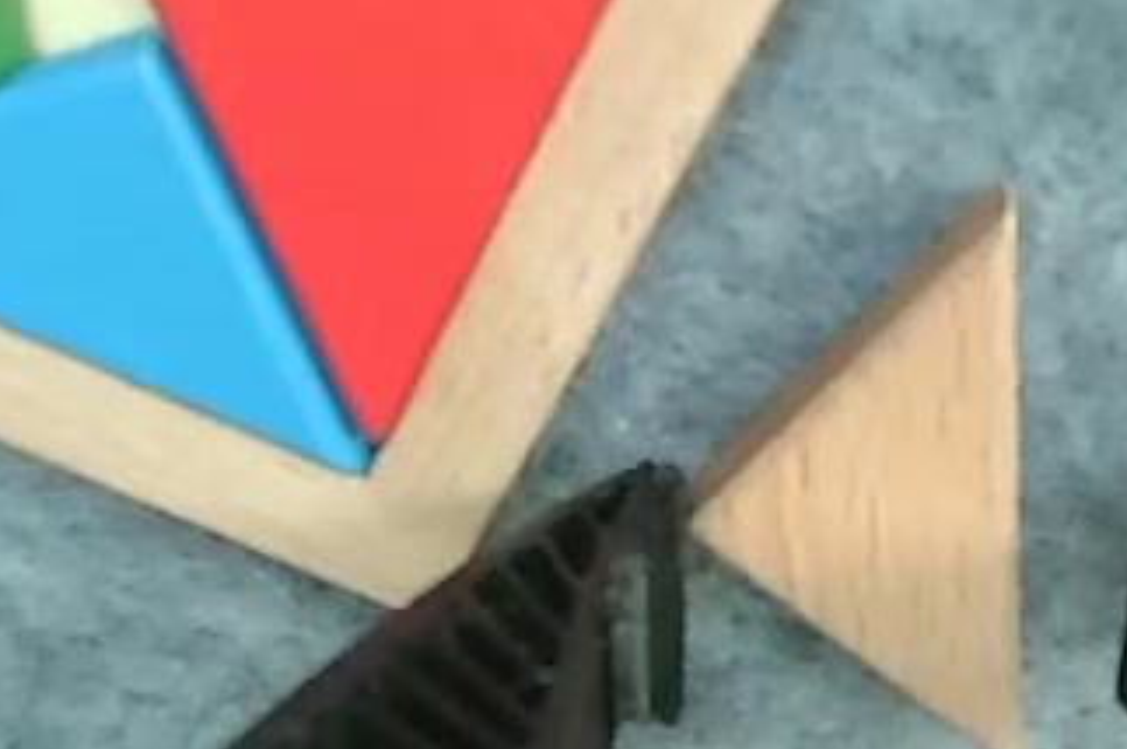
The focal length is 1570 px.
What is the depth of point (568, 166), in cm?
10.5
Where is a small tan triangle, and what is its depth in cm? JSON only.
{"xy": [862, 498], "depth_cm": 11.1}
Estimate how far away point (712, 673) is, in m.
0.133
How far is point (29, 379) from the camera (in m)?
0.112
